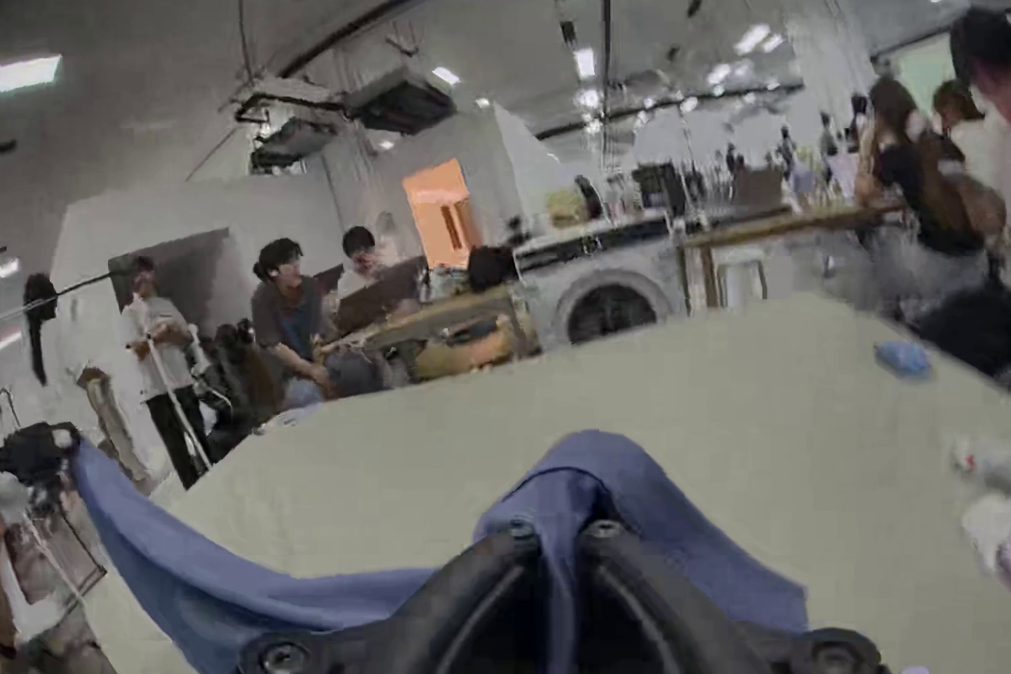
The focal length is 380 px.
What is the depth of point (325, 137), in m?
4.72
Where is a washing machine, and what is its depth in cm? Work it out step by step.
Pixel: (598, 279)
Endpoints: (526, 297), (677, 259)
Span in the image = √((677 − 526)² + (297 − 259)²) = 156 px
Real span ≈ 58.0 cm
Distance = focal length × real span / span in the image = 380 × 58.0 / 156 = 141.3 cm
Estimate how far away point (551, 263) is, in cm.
136.9
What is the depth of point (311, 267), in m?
4.95
